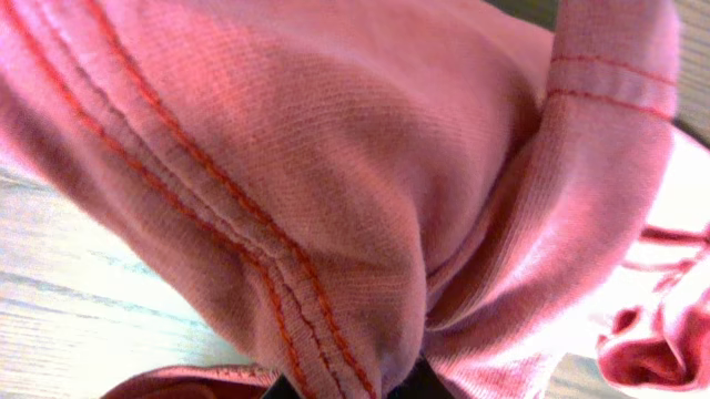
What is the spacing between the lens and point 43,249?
207 mm

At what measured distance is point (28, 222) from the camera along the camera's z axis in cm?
19.9

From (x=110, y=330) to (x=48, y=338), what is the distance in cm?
4.1

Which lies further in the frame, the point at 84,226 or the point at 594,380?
the point at 594,380

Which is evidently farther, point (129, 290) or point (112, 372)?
point (112, 372)

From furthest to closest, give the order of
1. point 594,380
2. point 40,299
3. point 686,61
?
1. point 594,380
2. point 40,299
3. point 686,61

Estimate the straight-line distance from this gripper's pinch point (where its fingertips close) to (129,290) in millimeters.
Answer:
191

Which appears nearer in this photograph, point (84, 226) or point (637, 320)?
point (84, 226)

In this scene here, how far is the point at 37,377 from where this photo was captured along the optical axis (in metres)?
0.248

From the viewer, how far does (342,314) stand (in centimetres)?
6.8

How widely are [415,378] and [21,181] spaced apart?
0.756 ft

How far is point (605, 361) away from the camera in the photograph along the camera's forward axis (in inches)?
9.98

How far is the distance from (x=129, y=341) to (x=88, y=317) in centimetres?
3.0

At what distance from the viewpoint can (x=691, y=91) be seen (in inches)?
7.42

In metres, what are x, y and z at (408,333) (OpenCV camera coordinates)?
(0.010, 0.026, 0.070)

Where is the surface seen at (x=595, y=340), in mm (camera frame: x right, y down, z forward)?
(168, 100, 253)

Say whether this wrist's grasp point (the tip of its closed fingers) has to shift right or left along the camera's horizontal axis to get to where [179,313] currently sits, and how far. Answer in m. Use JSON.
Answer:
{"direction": "left", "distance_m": 0.114}

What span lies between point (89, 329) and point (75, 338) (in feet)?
0.042

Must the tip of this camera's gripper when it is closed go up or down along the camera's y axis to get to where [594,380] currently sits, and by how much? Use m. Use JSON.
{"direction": "down", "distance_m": 0.108}

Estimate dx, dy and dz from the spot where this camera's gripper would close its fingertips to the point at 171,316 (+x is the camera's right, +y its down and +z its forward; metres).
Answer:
(-0.120, 0.042, 0.137)

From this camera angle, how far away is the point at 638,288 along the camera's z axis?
0.768ft

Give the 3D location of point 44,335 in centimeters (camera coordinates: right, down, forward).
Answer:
(-20.4, 8.8, 23.3)

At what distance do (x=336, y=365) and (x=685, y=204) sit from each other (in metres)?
0.252

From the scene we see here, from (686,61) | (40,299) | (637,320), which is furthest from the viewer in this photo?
(637,320)

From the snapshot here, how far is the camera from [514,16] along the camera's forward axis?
168 mm

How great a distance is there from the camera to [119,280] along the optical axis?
21.8 cm

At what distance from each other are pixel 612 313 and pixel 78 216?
339mm
